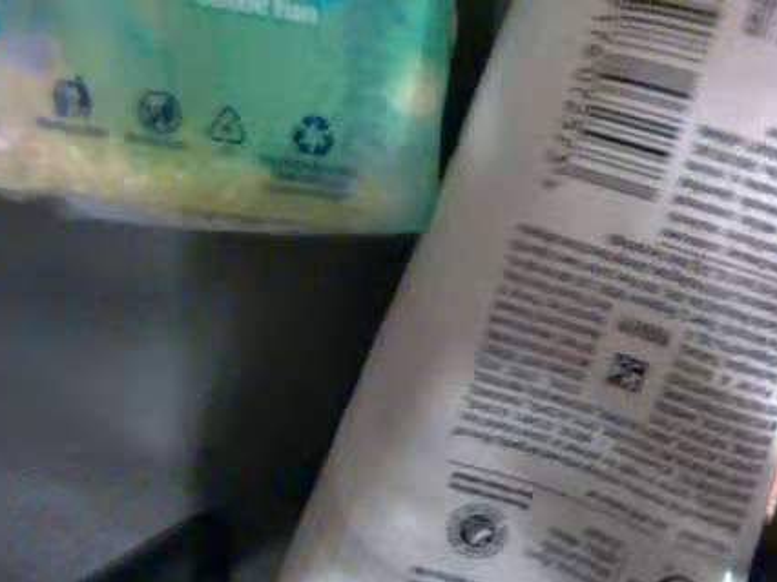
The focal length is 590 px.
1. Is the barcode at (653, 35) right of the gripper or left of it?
right
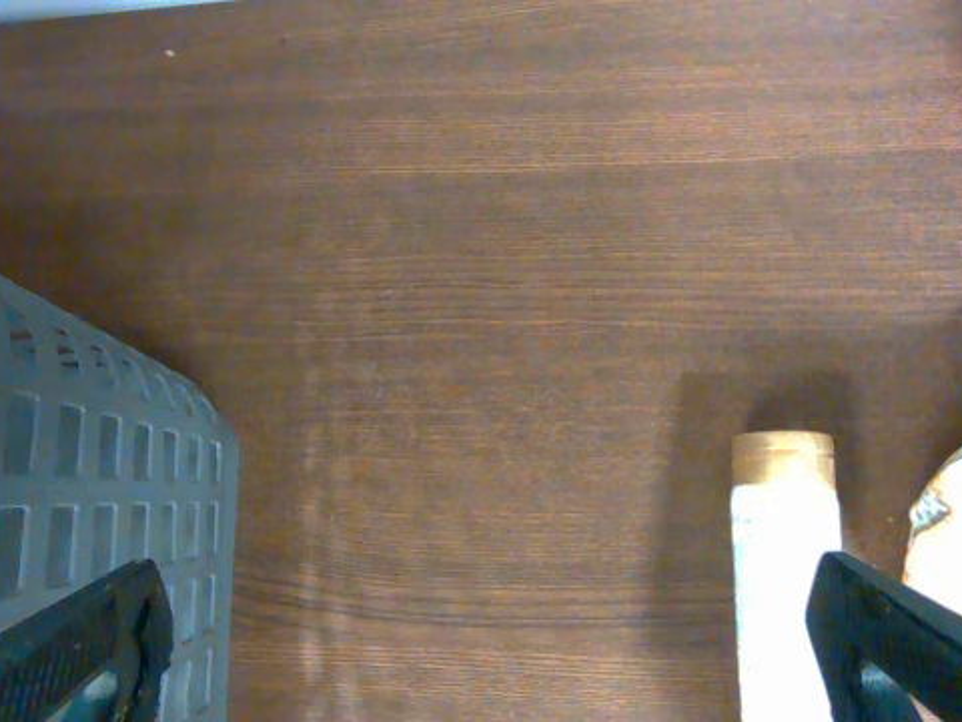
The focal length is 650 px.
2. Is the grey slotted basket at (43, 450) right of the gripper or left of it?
left
